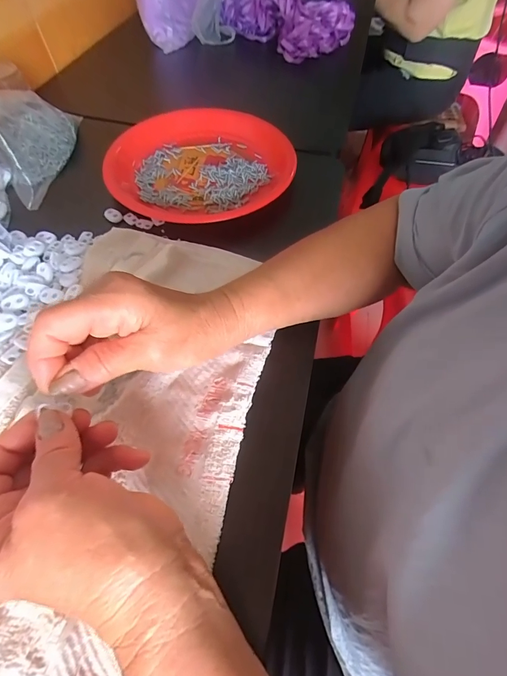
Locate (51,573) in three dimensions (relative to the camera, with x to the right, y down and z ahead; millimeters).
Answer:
(-86, 99, 173)

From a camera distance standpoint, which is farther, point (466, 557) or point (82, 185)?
point (82, 185)

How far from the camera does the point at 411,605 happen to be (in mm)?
207

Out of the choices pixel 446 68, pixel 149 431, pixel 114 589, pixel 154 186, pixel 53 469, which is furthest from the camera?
pixel 446 68

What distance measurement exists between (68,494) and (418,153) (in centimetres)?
100.9

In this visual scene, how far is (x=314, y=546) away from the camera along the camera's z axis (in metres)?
0.383

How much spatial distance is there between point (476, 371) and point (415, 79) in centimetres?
111.5

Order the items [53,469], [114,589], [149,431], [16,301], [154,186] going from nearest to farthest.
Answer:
[114,589] → [53,469] → [149,431] → [16,301] → [154,186]

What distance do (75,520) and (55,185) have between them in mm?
436

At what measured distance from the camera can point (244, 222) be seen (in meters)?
0.395

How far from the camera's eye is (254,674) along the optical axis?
19.6cm

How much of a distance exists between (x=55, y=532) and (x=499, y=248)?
29.0 centimetres

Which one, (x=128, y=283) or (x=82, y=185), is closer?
(x=128, y=283)

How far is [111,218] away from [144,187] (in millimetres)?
61

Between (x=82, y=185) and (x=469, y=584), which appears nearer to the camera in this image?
(x=469, y=584)

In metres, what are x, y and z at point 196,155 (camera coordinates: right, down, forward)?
(-0.075, -0.247, 0.476)

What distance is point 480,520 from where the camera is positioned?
187mm

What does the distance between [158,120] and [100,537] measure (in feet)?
1.625

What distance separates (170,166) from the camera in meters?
0.466

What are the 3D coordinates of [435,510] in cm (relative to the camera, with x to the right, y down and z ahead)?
(10.3, 9.7, 20.8)

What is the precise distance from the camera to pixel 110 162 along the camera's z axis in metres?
0.406

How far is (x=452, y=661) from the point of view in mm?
183

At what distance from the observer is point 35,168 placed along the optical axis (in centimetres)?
45.7
